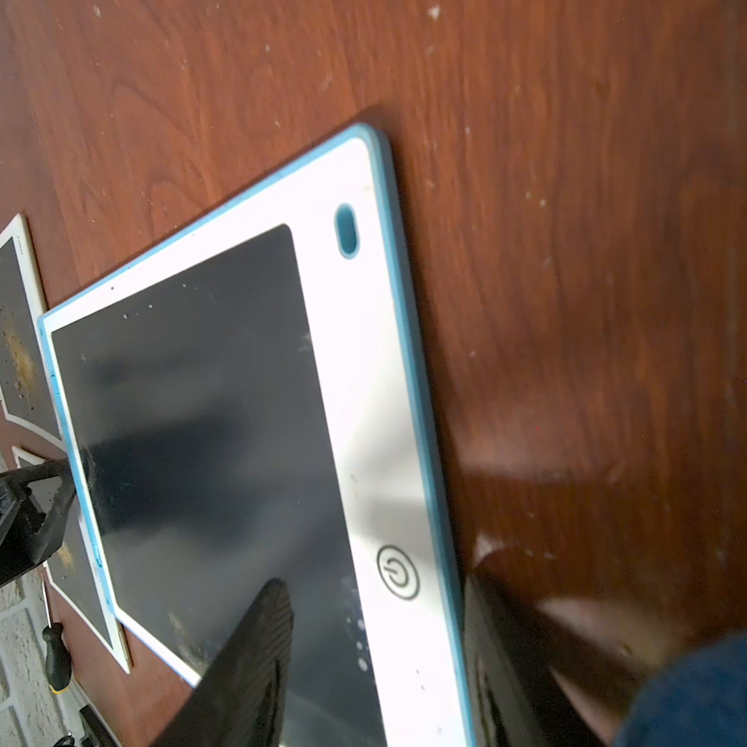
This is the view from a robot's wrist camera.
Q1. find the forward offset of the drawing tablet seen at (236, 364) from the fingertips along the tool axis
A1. 5.5 centimetres from the fingertips.

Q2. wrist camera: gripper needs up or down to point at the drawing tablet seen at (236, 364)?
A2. Go up.

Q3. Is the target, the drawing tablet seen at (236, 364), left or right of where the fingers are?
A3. Left, I think.

